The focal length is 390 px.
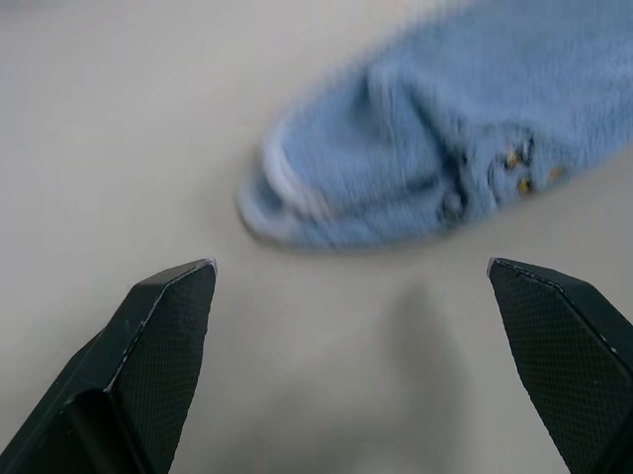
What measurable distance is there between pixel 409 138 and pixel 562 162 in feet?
0.185

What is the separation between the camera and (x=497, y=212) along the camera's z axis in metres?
0.135

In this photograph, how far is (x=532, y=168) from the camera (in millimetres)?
134

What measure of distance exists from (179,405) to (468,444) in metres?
0.072

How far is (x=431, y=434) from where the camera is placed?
0.103m

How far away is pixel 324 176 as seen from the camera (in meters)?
0.134

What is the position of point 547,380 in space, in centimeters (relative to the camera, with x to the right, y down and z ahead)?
(4.5, 2.8, 7.6)

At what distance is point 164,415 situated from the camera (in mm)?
69

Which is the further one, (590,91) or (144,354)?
(590,91)

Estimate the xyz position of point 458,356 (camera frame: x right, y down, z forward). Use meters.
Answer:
(0.041, 0.035, 0.113)

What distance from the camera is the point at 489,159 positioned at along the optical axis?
5.10 inches

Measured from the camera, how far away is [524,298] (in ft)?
0.280

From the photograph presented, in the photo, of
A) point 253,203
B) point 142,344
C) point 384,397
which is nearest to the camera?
point 142,344

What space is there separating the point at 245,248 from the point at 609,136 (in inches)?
5.51

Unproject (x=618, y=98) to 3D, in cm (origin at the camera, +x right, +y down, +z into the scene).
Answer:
(11.2, -5.2, 14.2)

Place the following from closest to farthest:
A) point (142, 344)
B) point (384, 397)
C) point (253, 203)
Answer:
1. point (142, 344)
2. point (384, 397)
3. point (253, 203)

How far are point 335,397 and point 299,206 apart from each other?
6.3cm

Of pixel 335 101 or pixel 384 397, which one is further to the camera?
pixel 335 101

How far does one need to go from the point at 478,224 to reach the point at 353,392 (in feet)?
0.232

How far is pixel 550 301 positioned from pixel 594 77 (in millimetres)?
119

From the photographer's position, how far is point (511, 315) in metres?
0.091

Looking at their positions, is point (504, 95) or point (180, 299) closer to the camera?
point (180, 299)

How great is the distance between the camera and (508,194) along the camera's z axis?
5.23 inches
